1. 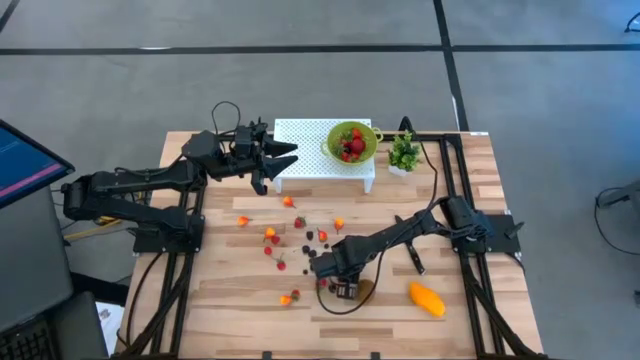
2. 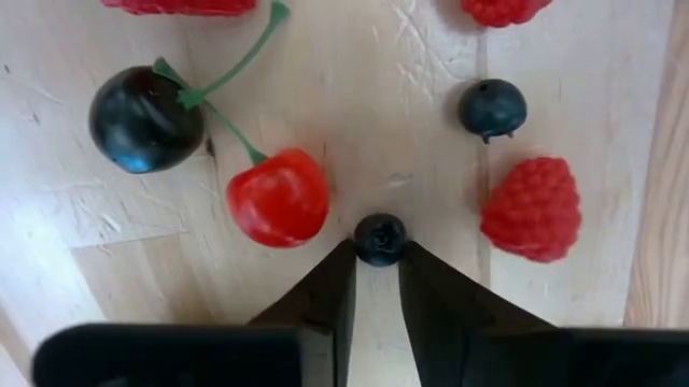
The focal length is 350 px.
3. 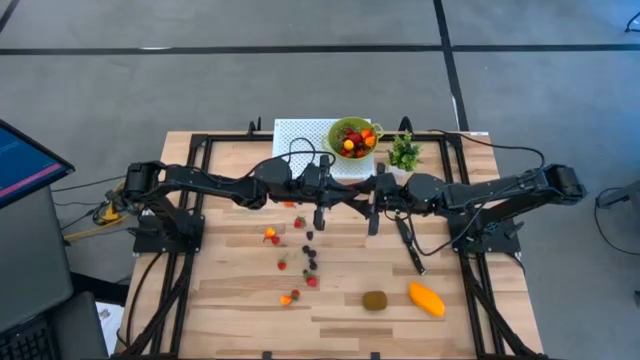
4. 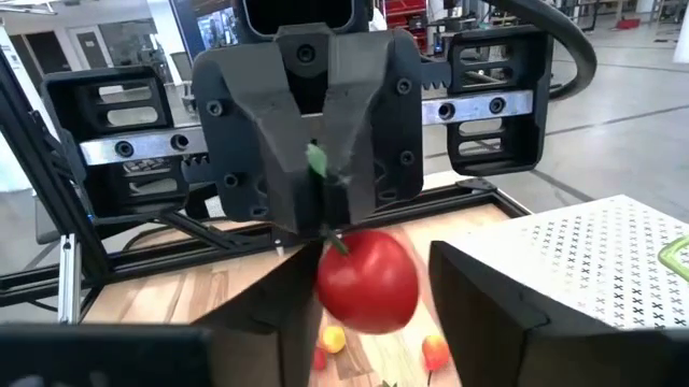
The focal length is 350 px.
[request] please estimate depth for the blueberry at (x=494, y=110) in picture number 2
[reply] roughly 0.081 m
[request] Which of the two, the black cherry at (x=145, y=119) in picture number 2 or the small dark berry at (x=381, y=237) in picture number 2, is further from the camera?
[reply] the small dark berry
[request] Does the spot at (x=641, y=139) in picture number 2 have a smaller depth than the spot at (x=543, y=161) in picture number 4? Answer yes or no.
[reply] yes
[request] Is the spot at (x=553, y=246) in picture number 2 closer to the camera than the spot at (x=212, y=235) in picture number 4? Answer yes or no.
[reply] yes
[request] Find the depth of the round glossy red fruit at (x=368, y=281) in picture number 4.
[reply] roughly 0.082 m
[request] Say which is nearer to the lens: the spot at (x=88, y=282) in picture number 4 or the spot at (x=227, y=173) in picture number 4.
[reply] the spot at (x=227, y=173) in picture number 4
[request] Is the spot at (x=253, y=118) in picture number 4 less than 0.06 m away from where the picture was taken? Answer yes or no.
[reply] no
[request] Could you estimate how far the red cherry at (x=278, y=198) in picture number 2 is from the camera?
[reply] roughly 0.077 m
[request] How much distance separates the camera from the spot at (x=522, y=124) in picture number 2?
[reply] roughly 0.087 m
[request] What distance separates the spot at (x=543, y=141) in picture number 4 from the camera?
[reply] roughly 0.141 m
